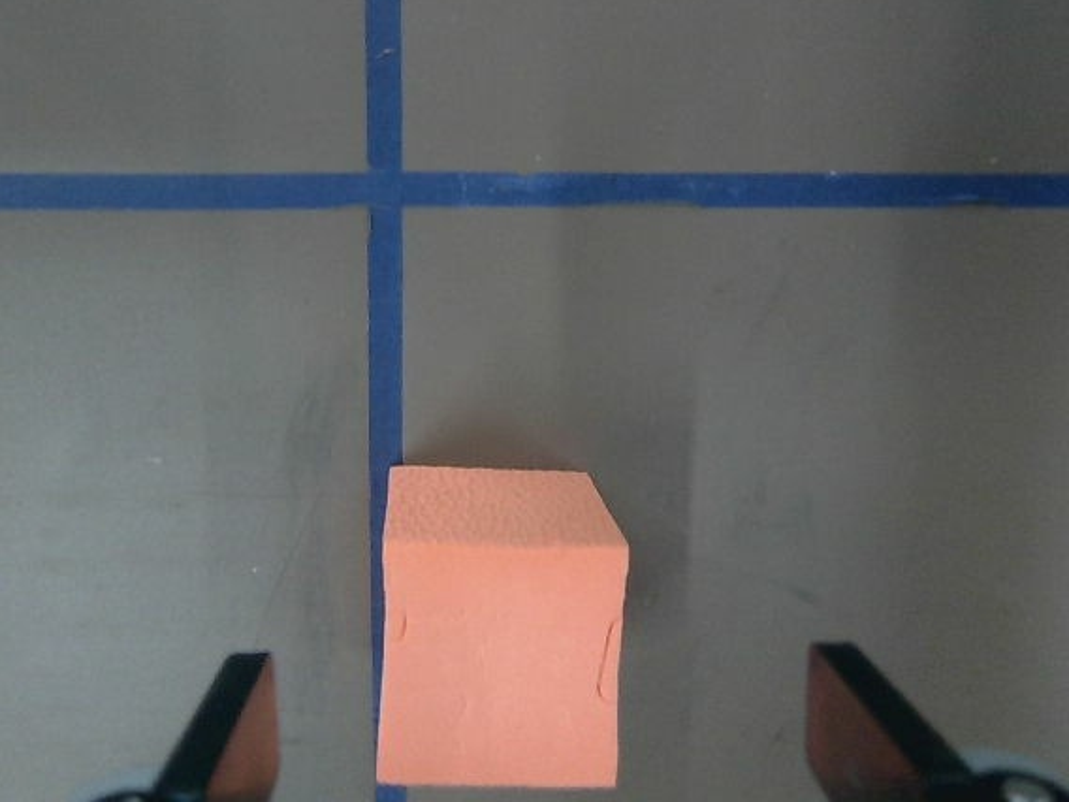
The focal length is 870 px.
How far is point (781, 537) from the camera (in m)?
0.269
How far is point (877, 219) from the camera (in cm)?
25.4
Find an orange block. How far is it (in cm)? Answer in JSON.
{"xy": [507, 561], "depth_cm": 20.6}
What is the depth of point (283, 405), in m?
0.258
